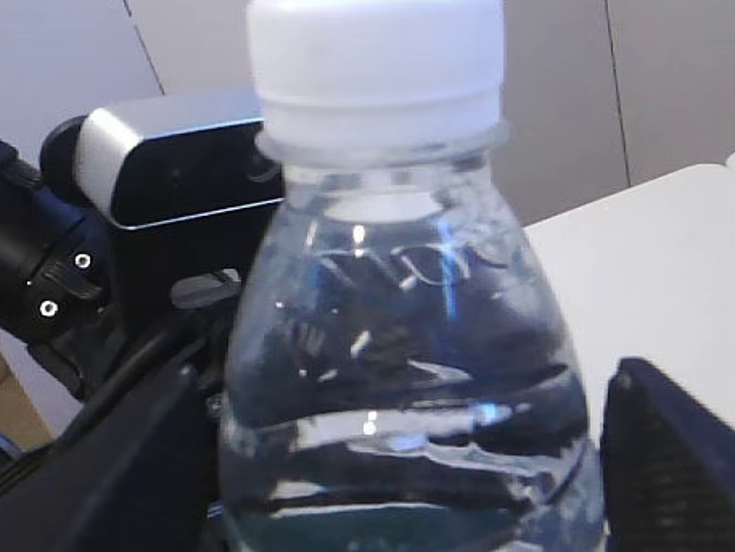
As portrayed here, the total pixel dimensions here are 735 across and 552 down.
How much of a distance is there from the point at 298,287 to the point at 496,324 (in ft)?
0.090

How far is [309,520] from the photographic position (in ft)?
0.355

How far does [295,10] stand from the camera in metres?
0.101

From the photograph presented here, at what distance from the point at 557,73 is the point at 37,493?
63.22 inches

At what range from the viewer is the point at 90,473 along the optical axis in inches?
3.51

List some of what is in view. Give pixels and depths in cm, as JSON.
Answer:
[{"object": "bottle", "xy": [404, 348], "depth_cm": 10.5}]

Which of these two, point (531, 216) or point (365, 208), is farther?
point (531, 216)

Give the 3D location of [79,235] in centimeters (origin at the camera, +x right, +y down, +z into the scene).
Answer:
(-12.7, -1.8, 35.6)

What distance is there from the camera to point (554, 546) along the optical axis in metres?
0.108

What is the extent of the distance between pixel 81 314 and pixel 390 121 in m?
0.279

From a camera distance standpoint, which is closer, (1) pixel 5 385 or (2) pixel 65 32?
(2) pixel 65 32

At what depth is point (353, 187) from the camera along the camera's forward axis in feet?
0.350

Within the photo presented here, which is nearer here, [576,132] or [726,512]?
[726,512]

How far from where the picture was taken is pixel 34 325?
0.353 m

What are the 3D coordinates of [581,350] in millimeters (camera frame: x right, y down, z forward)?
(183, 63, 674)

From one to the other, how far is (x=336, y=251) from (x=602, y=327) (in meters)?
0.624

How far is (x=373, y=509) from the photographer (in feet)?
0.346

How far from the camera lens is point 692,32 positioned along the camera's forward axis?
1553 mm
